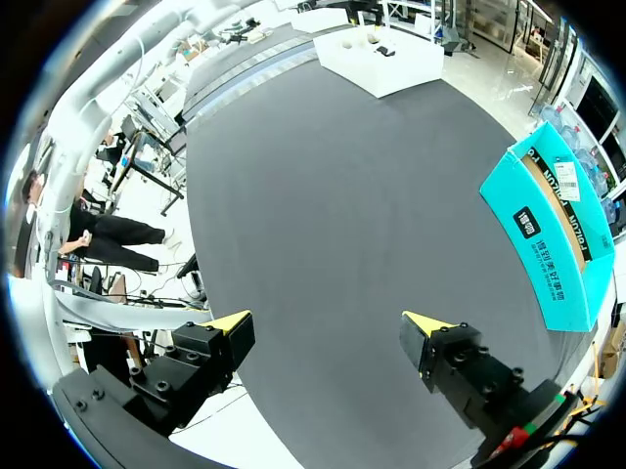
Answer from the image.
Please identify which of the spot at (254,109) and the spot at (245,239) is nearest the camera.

The spot at (245,239).

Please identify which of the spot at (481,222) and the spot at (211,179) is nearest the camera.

The spot at (481,222).

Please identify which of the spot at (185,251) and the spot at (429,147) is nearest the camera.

The spot at (429,147).

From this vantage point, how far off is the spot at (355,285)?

~37.4 centimetres.

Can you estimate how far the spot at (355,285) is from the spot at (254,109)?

~69.3 centimetres.

